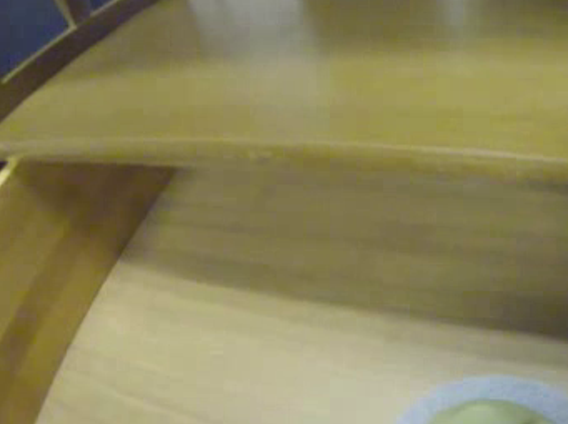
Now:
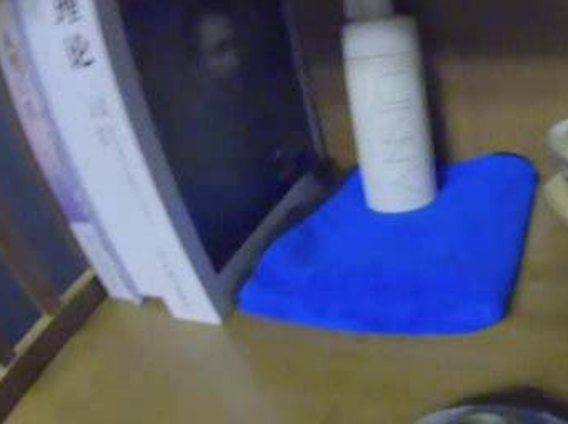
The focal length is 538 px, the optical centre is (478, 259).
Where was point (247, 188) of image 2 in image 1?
out of view
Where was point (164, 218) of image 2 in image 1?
out of view
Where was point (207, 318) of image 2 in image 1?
out of view
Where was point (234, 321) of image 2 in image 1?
out of view
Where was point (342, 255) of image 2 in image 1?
out of view
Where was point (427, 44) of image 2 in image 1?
out of view
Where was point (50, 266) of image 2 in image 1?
out of view
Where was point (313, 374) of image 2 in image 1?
out of view
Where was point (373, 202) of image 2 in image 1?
out of view
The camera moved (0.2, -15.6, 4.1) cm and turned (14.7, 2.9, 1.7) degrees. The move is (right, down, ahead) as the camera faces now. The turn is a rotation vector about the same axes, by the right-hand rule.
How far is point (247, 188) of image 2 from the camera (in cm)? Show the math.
In image 1: out of view, so can't triangulate
Depth by eye ≈ 27.6 cm
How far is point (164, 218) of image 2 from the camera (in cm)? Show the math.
In image 1: out of view, so can't triangulate
Depth by eye ≈ 21.5 cm
